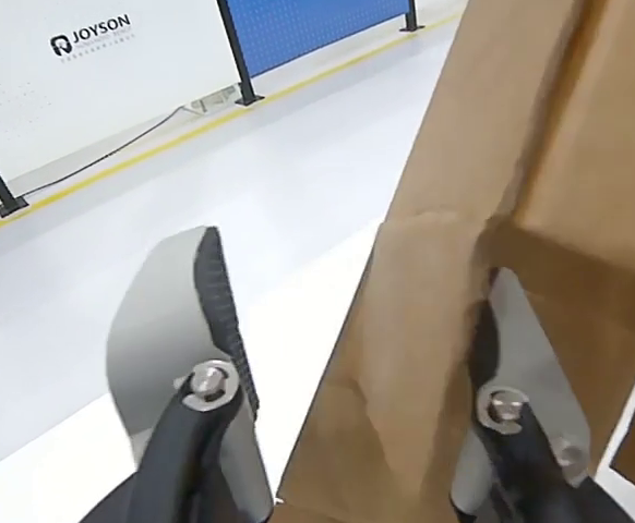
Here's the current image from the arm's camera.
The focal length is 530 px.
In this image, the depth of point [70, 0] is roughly 241 cm.
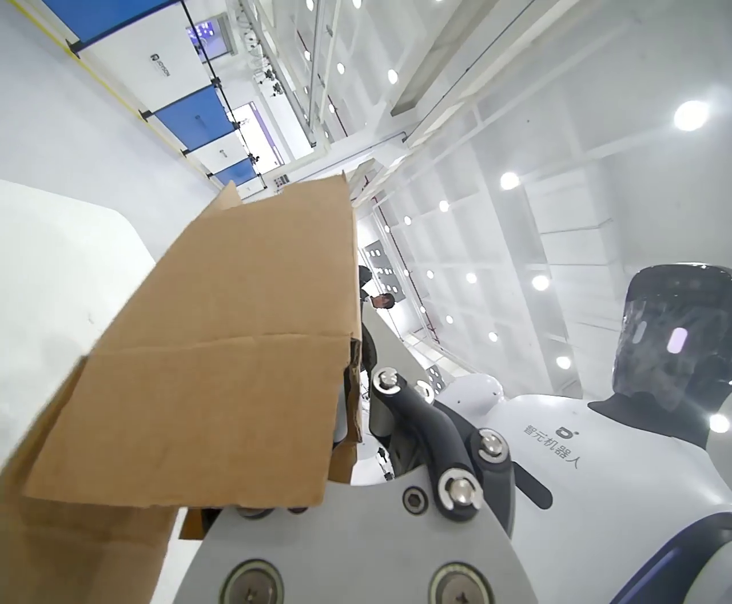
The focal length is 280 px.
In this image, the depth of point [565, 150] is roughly 596 cm.
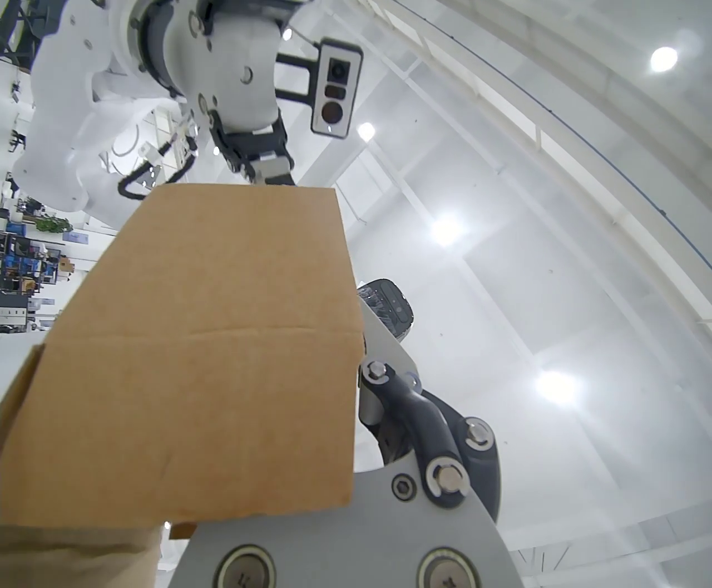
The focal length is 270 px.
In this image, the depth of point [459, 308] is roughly 638 cm.
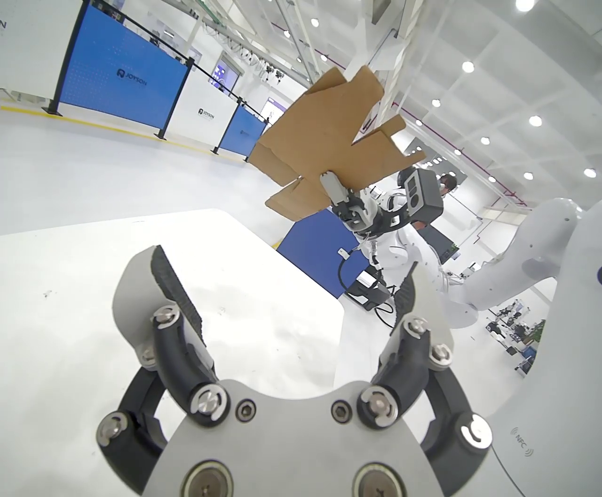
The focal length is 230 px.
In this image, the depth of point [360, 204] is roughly 34 cm.
